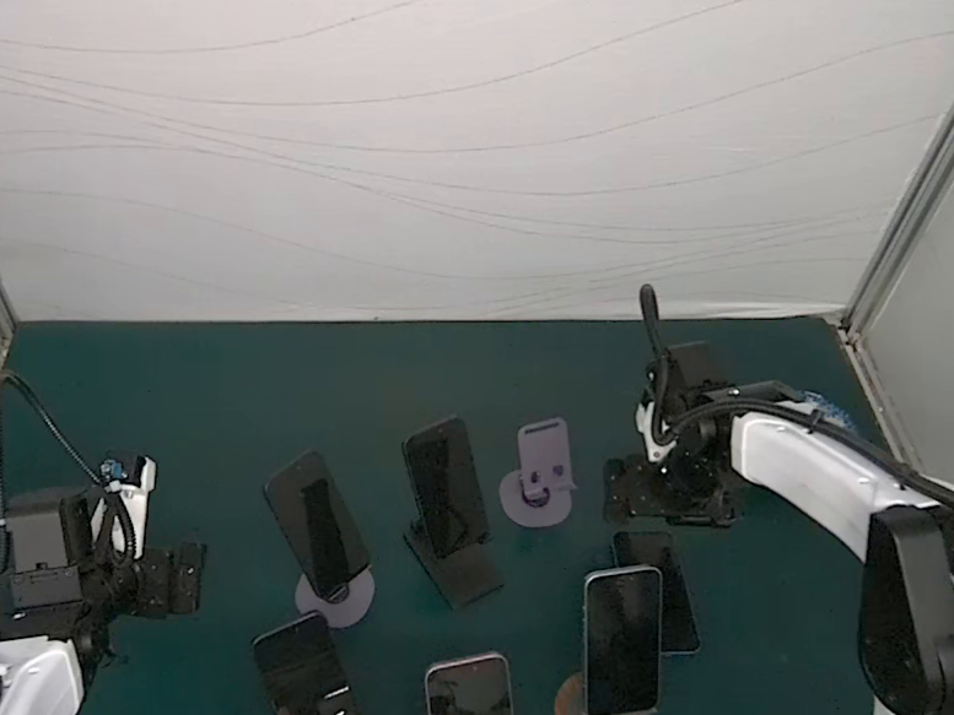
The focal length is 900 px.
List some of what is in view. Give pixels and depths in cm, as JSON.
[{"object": "lilac phone stand", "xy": [539, 493], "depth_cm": 100.7}, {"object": "black square phone stand", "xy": [463, 567], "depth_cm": 99.3}]
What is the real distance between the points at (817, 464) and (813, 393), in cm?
52.0
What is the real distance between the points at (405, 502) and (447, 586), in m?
0.127
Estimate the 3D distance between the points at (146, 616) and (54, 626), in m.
0.182
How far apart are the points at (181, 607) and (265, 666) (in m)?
0.101
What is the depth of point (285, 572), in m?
0.892
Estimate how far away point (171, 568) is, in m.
0.796
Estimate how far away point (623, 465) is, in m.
0.910
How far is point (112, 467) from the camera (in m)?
0.772
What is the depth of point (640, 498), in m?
0.893
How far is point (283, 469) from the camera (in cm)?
87.2
